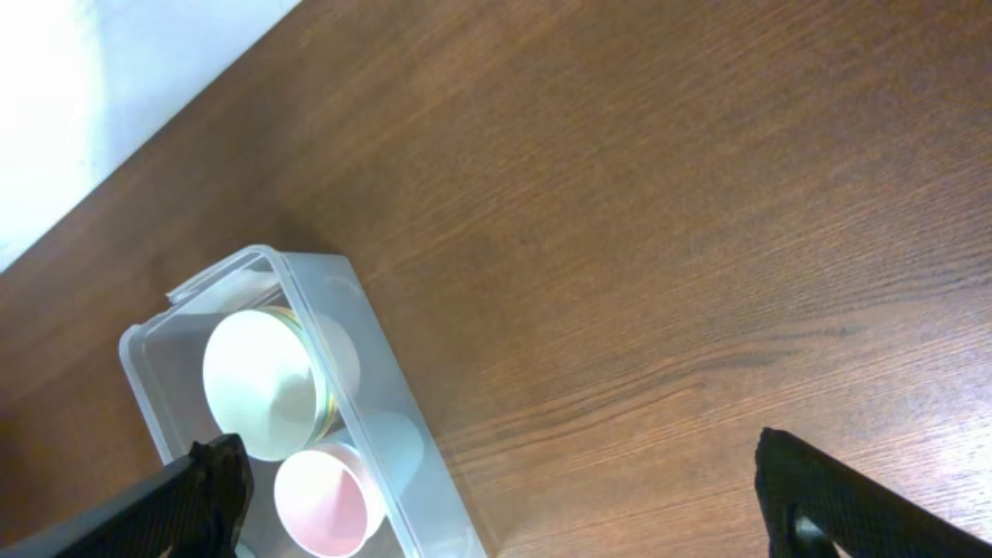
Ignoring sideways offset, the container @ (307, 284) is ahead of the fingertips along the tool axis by 254 mm.
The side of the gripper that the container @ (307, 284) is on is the left.
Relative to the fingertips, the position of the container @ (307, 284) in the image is higher.
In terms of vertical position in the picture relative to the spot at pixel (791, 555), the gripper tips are further up.
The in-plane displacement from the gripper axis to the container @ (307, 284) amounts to 134 mm left and 84 mm down.
